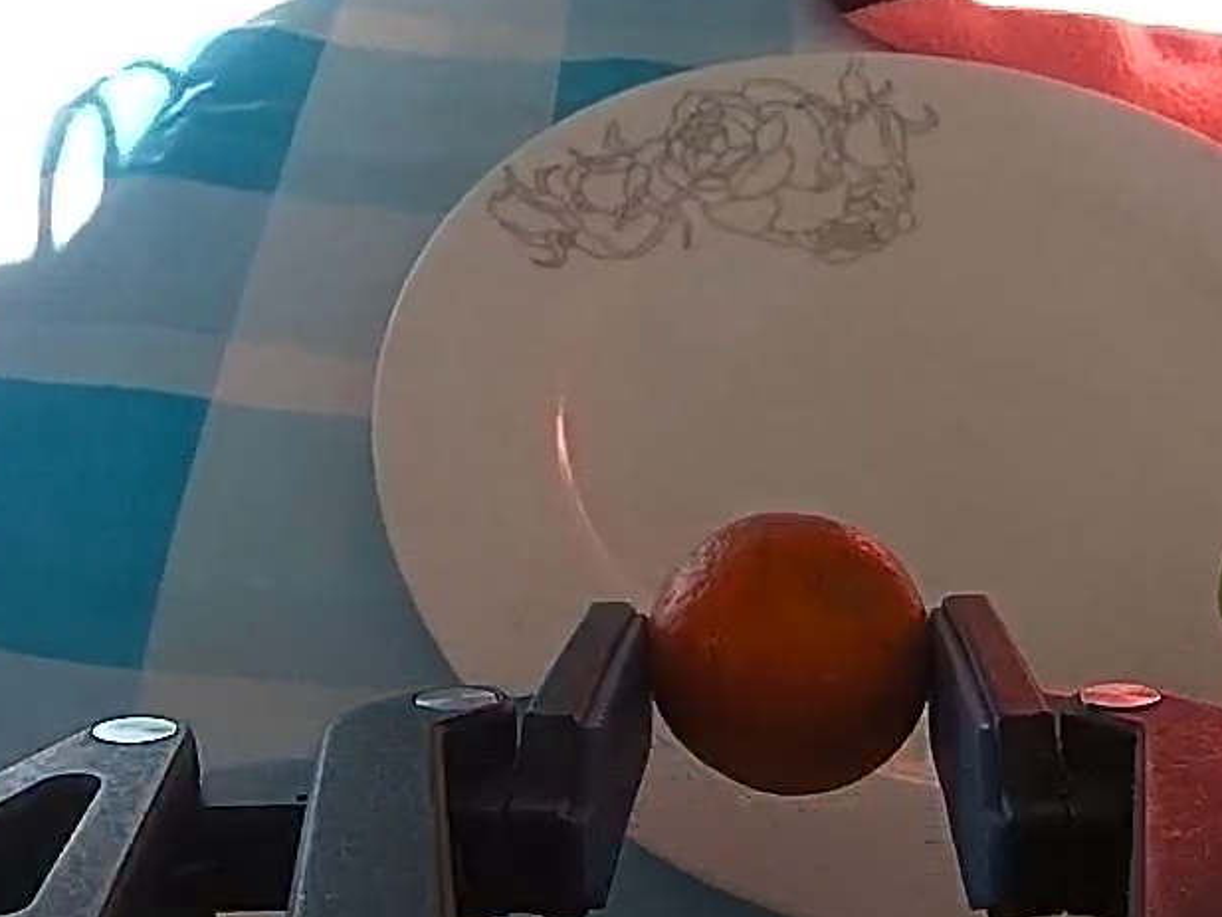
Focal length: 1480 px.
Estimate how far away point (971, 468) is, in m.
0.258
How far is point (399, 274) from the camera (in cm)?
28.0
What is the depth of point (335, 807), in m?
0.085
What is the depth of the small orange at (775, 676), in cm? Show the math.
Real size ≈ 2.8 cm
Endpoints: (717, 769), (865, 537)
Size in pixels = √((865 − 717)² + (769 − 537)²) = 275 px
Depth = focal length × real size / size in pixels = 1480 × 2.8 / 275 = 15.1 cm
